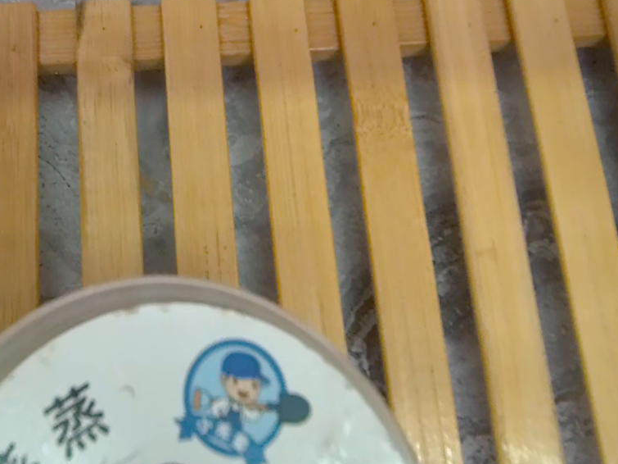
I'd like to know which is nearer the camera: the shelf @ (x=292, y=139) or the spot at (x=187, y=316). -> the spot at (x=187, y=316)
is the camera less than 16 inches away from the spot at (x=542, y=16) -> yep
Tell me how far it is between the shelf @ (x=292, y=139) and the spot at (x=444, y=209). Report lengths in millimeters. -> 61 millimeters
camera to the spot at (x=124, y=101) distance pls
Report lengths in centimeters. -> 16.9 centimeters
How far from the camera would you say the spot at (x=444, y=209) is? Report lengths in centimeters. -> 21.0 centimeters
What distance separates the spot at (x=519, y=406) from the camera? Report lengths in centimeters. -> 18.8 centimeters
